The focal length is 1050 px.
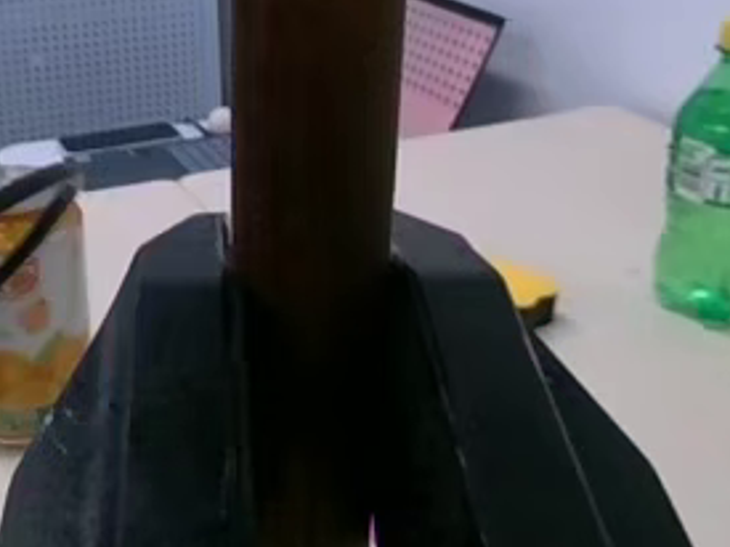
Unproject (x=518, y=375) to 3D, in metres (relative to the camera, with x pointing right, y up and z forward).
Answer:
(0.010, -0.007, 0.074)

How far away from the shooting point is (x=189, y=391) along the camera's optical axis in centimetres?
6.9

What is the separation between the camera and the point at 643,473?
0.071m

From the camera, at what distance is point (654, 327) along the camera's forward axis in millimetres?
589

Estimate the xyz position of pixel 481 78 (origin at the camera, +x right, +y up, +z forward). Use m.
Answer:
(0.111, 0.190, 1.032)

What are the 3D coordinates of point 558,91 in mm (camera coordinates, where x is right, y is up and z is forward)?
(168, 161, 951)

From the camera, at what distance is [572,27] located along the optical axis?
92.1 centimetres

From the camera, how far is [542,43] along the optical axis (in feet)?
3.126

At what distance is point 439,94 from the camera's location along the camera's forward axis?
3.310ft

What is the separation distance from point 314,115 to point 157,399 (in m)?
0.023

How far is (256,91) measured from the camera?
0.075 metres

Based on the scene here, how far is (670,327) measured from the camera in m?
0.590

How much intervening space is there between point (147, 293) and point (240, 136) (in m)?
0.014

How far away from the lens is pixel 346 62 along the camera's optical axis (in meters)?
0.074
